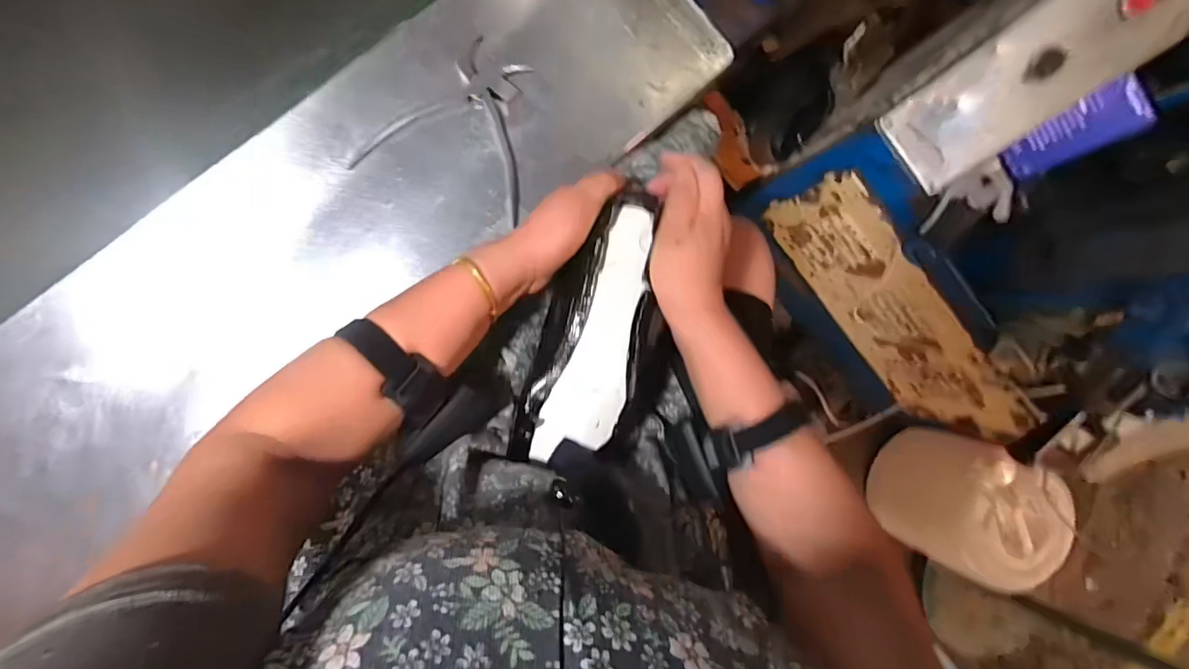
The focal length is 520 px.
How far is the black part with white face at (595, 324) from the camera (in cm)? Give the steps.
Edge pixels: (630, 182), (548, 463)
Physical size ~ 23.6 cm
Apparent size = sqrt((630 - 548)**2 + (463 - 182)**2) = 293 px
Depth = focal length * physical size / apparent size = 520 * 23.6 / 293 = 41.9 cm
